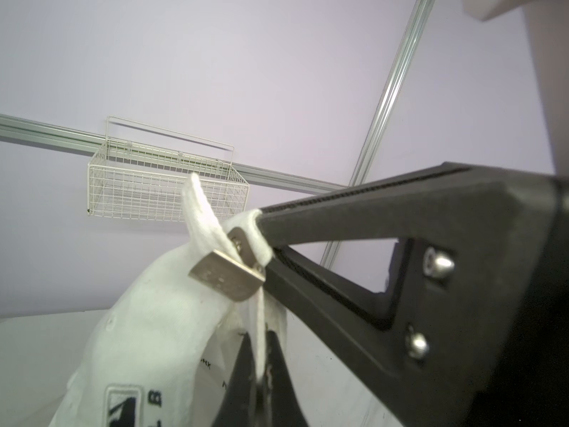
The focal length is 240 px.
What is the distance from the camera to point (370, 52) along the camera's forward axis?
64.9cm

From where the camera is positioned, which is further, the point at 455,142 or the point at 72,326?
the point at 455,142

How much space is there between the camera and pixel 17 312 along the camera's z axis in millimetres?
455

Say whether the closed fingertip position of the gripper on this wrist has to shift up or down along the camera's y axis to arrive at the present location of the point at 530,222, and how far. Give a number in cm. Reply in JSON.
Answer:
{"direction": "up", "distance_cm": 4.8}

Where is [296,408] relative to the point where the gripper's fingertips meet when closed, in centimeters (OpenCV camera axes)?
(1.2, -0.3, -3.3)

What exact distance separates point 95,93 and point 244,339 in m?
0.53

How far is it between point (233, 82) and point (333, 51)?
0.875 feet

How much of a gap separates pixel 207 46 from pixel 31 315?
644 millimetres

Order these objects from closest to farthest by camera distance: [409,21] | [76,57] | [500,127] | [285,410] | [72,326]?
1. [285,410]
2. [76,57]
3. [72,326]
4. [500,127]
5. [409,21]

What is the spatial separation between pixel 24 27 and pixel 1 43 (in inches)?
1.68

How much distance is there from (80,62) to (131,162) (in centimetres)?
17.9

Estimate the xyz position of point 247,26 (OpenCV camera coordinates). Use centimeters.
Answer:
(-7.8, -36.1, 48.5)

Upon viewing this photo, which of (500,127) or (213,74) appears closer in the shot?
(213,74)

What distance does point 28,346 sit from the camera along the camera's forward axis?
41.1cm

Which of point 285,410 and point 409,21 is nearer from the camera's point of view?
point 285,410

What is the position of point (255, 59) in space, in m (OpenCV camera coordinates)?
(-0.067, -0.315, 0.517)

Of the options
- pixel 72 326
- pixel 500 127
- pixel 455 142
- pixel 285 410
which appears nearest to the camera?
pixel 285 410

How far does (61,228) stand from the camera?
477 mm

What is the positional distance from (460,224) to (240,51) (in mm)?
566

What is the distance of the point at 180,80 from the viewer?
465 millimetres

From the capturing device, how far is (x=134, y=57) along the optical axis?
414 mm

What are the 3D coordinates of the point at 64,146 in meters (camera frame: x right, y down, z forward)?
(-0.418, -0.120, 0.415)

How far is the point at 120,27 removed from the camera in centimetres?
39.0

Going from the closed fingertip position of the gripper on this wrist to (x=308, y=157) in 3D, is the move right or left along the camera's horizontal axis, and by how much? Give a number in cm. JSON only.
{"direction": "right", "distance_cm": 7.4}

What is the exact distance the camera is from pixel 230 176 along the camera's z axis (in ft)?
1.96

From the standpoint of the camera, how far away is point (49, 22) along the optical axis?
347 millimetres

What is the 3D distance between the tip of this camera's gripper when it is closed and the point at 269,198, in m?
0.60
